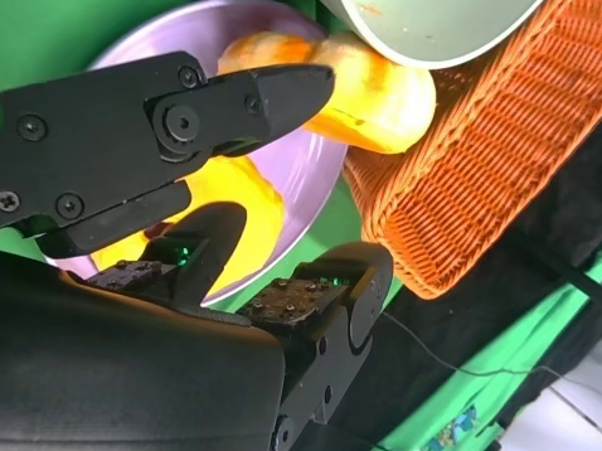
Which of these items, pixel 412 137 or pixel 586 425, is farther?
pixel 586 425

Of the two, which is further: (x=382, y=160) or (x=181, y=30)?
(x=382, y=160)

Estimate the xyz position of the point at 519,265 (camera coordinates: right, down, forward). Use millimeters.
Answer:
(357, 65, 802)

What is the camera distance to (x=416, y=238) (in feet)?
1.47

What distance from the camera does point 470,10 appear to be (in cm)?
25.7

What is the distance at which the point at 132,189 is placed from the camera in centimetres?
7.9

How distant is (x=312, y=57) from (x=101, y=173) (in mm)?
147

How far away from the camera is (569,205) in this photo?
2.611ft

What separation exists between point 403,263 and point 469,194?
13.2 cm

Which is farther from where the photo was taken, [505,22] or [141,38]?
[505,22]

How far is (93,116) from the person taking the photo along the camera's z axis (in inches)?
2.86

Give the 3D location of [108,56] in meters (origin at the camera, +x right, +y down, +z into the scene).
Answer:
(-0.078, -0.069, 0.196)

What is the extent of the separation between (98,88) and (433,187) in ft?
1.34

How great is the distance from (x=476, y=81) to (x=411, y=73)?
94 millimetres

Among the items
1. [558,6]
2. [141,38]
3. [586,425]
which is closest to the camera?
[141,38]

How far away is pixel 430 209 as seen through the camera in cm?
45.0

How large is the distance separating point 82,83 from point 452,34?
0.726 ft

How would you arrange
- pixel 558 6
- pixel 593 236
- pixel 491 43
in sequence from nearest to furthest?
pixel 491 43 < pixel 558 6 < pixel 593 236

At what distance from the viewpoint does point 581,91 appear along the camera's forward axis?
0.43 metres

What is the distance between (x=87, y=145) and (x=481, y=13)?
0.24m

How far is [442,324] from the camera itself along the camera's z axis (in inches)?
32.09

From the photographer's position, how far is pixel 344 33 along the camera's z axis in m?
0.20

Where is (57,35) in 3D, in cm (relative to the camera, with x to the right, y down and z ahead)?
(-10.2, -7.9, 20.1)
